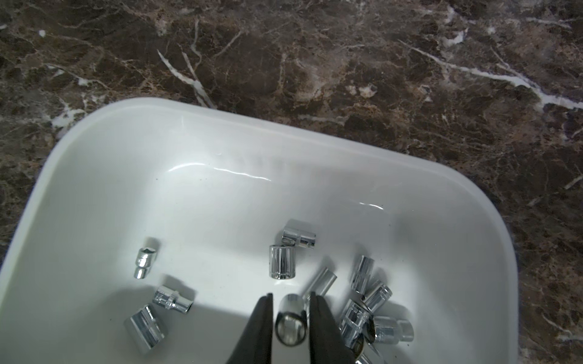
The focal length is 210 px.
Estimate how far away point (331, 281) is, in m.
0.154
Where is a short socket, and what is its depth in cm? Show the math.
Pixel: (282, 254)
Endpoints: (269, 262), (295, 262)
Size in the image = 295 − 269 = 26 px
Actual size ≈ 2.0 cm
Distance = focal length × actual size ÷ size in the image = 210 × 2.0 ÷ 26 = 16.2 cm
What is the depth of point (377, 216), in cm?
16.4
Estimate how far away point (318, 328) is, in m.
0.071
